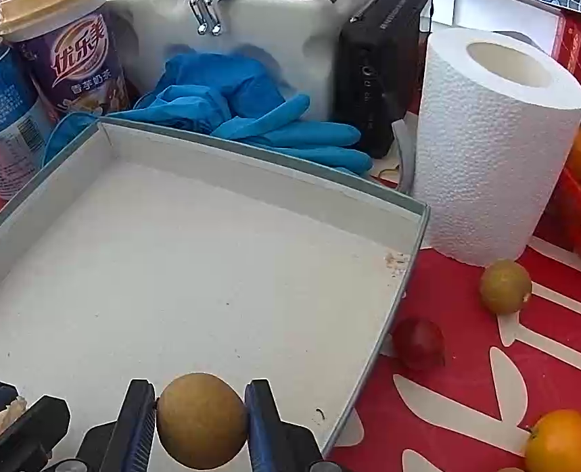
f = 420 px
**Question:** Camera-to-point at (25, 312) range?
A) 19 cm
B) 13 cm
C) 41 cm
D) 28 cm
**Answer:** A)

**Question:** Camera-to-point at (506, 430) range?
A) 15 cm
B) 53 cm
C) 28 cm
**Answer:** A)

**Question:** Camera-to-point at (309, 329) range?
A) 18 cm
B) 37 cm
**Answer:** A)

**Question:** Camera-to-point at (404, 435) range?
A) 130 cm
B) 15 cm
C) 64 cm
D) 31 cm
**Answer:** B)

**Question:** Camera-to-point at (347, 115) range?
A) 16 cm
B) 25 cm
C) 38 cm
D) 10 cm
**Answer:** B)

